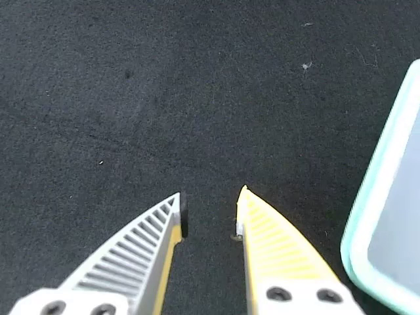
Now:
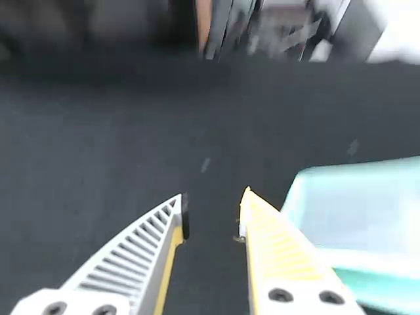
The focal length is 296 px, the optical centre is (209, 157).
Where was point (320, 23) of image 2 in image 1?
out of view
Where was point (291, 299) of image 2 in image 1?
on the gripper
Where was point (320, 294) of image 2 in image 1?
on the gripper
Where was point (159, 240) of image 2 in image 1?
on the gripper
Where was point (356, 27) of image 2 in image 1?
out of view
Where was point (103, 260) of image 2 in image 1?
on the gripper
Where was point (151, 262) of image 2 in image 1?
on the gripper
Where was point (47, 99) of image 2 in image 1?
out of view
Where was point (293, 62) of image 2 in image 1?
out of view
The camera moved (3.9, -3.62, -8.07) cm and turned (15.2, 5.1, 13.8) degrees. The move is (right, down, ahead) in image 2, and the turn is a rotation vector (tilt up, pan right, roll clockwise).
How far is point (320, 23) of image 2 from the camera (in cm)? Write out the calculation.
Match in image 1: out of view, so can't triangulate
Estimated depth ≈ 165.0 cm
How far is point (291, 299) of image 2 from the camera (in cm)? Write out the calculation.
Match in image 1: it moves with the camera, so can't triangulate
Estimated depth ≈ 7.5 cm
